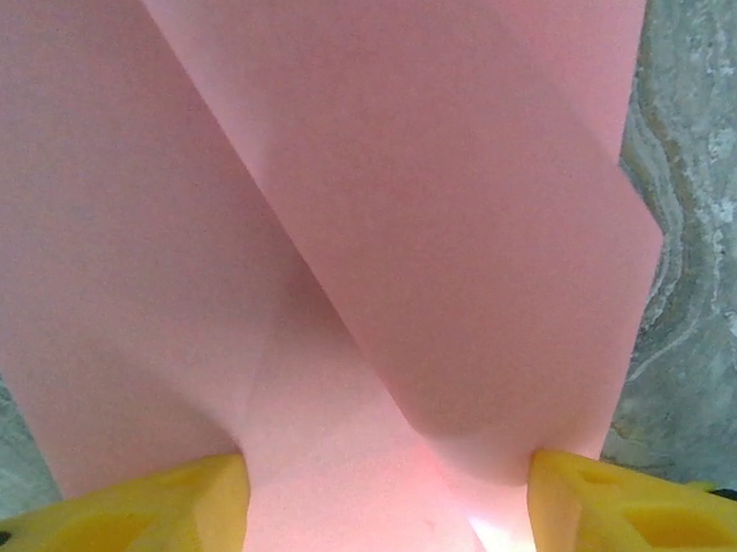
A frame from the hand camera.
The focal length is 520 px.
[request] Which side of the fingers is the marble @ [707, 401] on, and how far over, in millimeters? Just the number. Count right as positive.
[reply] +83
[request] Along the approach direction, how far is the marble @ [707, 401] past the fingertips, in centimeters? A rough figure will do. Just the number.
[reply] 4
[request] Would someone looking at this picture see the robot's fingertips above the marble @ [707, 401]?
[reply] no
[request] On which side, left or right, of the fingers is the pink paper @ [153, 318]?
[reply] left
